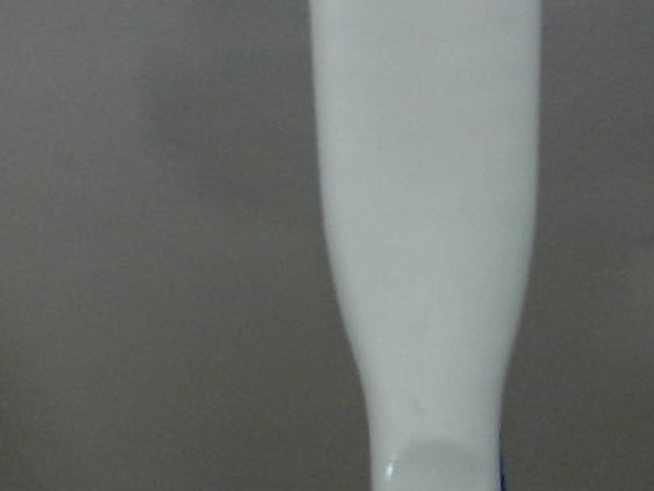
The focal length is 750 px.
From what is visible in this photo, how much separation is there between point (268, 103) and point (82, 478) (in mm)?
190

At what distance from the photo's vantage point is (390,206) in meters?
0.123

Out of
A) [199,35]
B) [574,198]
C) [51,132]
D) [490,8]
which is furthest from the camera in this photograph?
[51,132]

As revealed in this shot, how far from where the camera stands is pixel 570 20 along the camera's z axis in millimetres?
276

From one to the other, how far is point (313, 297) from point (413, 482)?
0.187 meters

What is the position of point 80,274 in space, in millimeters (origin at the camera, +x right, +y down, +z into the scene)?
(-107, 13, 336)

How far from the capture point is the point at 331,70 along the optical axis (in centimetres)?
12.4

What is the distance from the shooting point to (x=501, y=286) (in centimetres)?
12.6

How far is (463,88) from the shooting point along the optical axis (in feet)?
0.390

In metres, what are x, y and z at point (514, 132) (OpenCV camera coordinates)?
(0.031, -0.019, 0.123)

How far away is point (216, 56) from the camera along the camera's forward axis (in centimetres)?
30.8

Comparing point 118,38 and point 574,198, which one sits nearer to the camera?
point 574,198

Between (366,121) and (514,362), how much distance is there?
0.204 meters

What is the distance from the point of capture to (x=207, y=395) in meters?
0.333

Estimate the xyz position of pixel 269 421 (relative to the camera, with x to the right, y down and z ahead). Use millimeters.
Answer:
(-24, 75, 329)

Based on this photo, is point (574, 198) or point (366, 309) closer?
point (366, 309)

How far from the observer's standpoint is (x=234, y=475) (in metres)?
0.336

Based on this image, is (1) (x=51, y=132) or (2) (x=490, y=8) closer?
(2) (x=490, y=8)

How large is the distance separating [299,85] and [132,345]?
13.5cm

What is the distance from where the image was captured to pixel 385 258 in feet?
0.410

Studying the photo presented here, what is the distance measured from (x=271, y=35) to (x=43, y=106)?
0.346ft

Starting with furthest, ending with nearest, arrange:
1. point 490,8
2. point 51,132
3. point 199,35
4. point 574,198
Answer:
point 51,132, point 199,35, point 574,198, point 490,8

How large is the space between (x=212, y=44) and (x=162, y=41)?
0.022 metres
